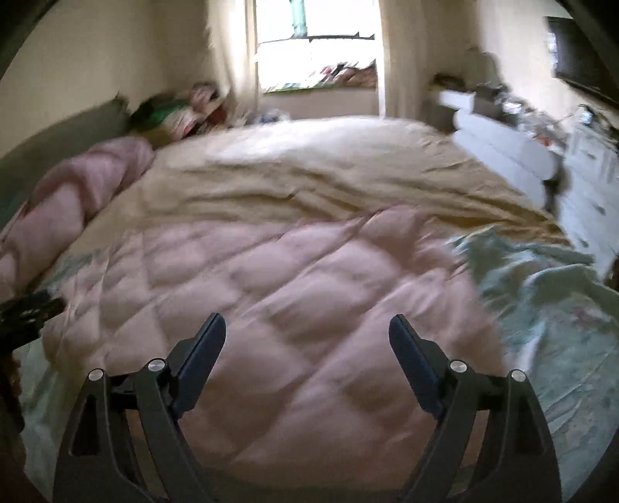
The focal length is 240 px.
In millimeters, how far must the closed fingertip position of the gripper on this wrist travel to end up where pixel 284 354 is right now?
50

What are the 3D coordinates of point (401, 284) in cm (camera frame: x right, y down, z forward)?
(8.3, 2.7, 19.7)

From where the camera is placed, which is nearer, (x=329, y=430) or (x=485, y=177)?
(x=329, y=430)

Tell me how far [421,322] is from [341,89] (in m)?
2.621

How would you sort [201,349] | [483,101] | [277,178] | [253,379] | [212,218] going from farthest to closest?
[483,101] > [277,178] > [212,218] > [253,379] > [201,349]

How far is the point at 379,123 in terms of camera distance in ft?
3.683

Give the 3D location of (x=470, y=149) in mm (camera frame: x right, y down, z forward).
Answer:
(1291, -836, 1421)

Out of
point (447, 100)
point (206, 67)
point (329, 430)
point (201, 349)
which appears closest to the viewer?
point (201, 349)

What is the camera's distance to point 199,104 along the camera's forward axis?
1578mm

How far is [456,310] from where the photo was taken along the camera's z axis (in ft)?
0.531

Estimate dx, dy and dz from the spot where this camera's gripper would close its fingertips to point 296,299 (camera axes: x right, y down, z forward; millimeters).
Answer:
(-10, 0, 61)

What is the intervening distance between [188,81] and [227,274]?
9.405ft

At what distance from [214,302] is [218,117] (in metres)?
2.238

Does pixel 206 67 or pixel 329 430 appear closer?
pixel 329 430

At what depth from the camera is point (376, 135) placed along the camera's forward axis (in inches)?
35.64

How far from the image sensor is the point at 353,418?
0.121 metres

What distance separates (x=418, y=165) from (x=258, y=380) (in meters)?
0.683

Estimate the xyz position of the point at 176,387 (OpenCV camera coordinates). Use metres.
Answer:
(-0.044, 0.044, 0.061)

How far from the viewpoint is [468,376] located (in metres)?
0.059

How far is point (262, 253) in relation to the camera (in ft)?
0.791

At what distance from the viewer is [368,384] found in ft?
0.442

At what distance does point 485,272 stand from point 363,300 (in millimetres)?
234

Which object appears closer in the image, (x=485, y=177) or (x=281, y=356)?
(x=281, y=356)

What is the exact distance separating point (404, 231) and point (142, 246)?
347 millimetres

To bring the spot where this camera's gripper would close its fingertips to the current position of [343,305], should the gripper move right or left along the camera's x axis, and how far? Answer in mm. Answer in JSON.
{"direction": "right", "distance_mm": 27}

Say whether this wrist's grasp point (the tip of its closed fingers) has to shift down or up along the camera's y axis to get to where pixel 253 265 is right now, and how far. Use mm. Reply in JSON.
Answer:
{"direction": "up", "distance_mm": 26}

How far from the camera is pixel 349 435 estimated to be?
0.114 m
